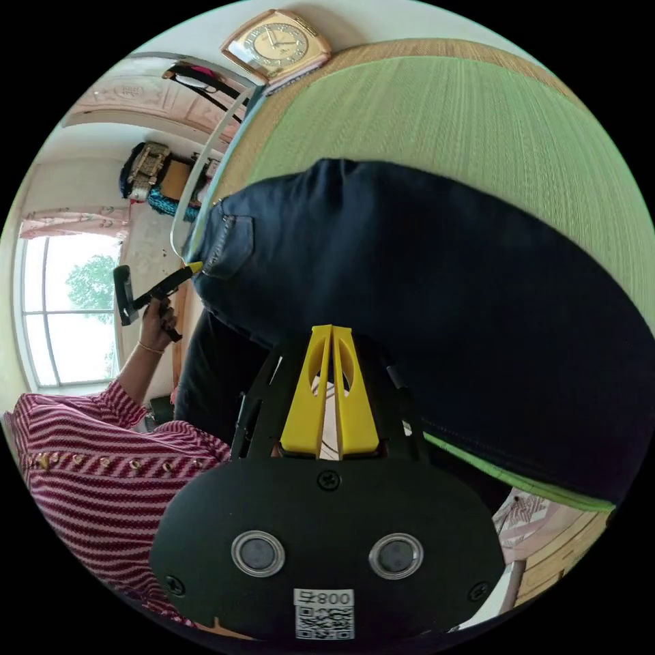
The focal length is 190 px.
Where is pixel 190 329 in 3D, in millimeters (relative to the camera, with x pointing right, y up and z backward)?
(-2499, 85, -2875)

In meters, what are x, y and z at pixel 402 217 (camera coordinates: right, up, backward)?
(0.090, 0.146, -0.206)

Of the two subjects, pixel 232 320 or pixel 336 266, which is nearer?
pixel 336 266

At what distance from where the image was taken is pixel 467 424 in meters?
0.182

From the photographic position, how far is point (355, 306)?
0.253 meters

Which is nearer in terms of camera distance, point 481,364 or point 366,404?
point 366,404

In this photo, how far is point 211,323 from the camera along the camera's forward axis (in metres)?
0.496

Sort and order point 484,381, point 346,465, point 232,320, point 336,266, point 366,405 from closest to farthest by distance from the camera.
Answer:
point 346,465
point 366,405
point 484,381
point 336,266
point 232,320

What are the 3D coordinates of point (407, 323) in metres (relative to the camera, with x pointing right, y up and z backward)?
(0.091, 0.012, -0.216)

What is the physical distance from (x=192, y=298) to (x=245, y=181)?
318.0cm

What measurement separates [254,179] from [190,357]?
1.899ft

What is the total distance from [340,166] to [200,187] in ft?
8.876

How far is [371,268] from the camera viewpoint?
0.236 meters

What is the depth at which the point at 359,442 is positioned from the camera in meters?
0.061

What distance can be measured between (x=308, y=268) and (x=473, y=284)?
0.235 meters

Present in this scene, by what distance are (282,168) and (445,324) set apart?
1.732 ft

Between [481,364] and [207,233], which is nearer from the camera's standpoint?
[481,364]

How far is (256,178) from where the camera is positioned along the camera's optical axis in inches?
17.82

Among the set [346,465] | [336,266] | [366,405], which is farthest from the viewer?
[336,266]

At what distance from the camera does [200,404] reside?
1.401 feet

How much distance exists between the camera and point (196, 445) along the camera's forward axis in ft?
1.118

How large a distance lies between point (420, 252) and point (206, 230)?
63.6cm

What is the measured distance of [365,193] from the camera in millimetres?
228
